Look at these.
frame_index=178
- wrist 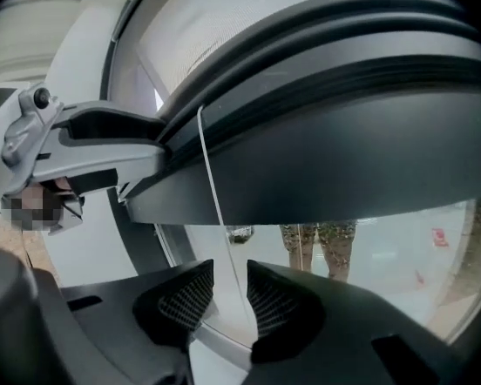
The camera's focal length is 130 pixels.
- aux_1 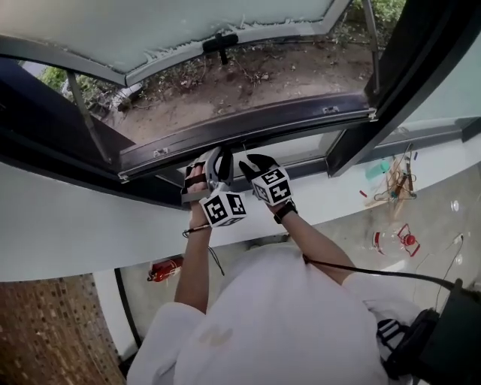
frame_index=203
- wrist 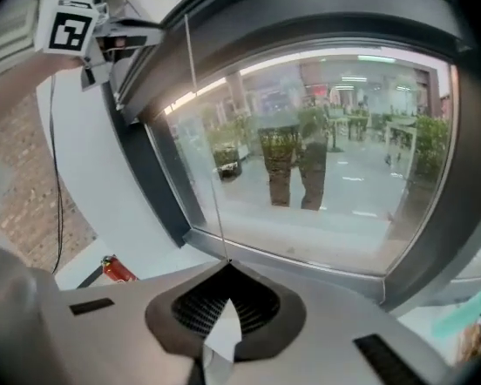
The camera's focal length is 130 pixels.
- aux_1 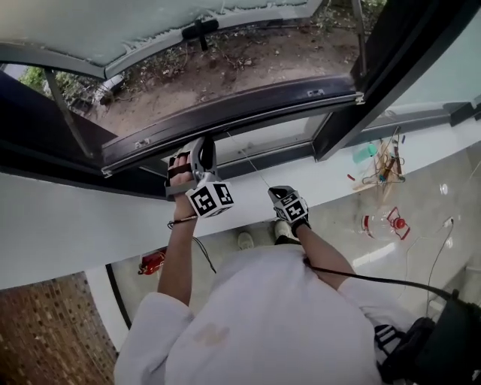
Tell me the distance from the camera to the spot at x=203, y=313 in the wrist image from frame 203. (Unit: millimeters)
68
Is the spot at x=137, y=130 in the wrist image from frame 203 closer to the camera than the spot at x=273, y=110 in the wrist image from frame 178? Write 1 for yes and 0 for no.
0
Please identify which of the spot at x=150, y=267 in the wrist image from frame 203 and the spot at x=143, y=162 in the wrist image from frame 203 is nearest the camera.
spot at x=143, y=162 in the wrist image from frame 203
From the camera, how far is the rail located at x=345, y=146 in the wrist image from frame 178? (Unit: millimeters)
56
